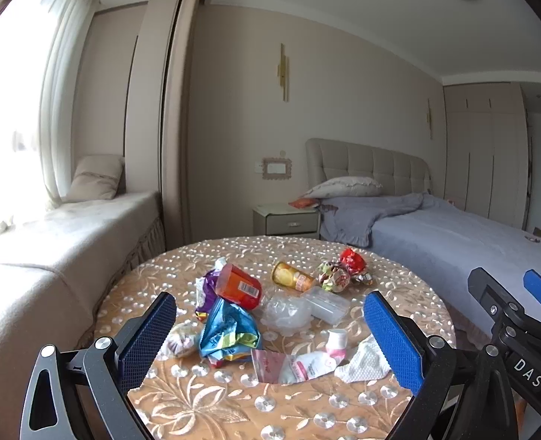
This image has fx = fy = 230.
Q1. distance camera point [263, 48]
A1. Approx. 1.71 m

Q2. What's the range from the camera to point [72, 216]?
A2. Approx. 0.63 m

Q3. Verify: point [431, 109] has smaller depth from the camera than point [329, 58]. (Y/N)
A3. N

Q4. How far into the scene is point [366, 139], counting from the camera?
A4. Approx. 2.25 m

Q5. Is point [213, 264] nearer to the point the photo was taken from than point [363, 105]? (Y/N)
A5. Y

